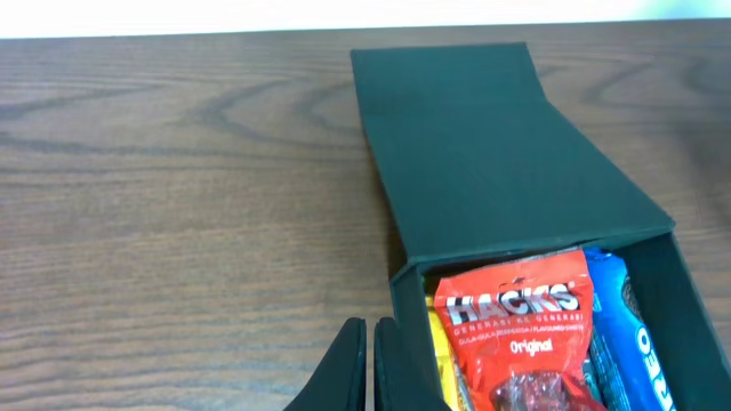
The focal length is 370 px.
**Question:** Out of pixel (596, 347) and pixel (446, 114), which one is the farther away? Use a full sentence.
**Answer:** Of pixel (596, 347) and pixel (446, 114), the camera is farther from pixel (446, 114).

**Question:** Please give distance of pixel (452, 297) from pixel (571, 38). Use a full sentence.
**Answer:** The segment joining pixel (452, 297) and pixel (571, 38) has a length of 369 mm.

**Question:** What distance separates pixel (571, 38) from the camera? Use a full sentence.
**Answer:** The distance from the camera to pixel (571, 38) is 433 mm.

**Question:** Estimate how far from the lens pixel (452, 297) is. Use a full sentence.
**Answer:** From the viewpoint of this photo, pixel (452, 297) is 243 mm away.

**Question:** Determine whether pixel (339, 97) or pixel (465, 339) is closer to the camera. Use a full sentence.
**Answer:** In the comparison between pixel (339, 97) and pixel (465, 339), the closer to the camera is pixel (465, 339).

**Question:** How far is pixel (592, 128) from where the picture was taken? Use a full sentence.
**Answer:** Pixel (592, 128) lies at roughly 390 mm from the camera.

